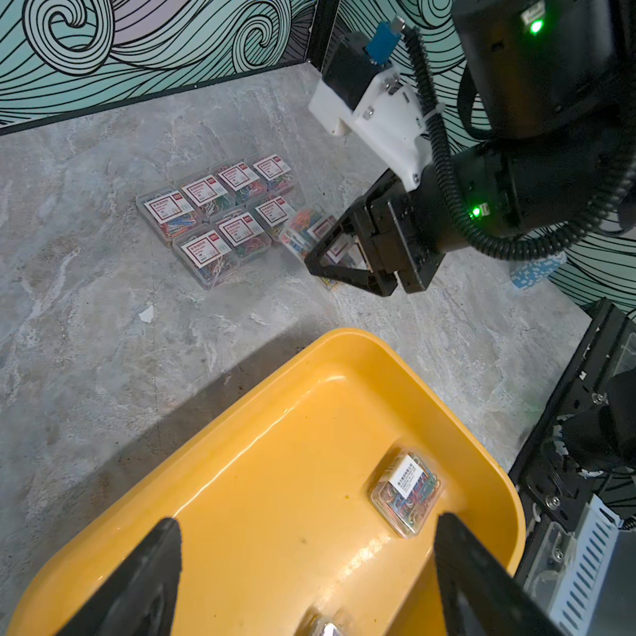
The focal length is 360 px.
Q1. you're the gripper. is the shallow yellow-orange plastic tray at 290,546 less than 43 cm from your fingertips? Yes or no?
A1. yes

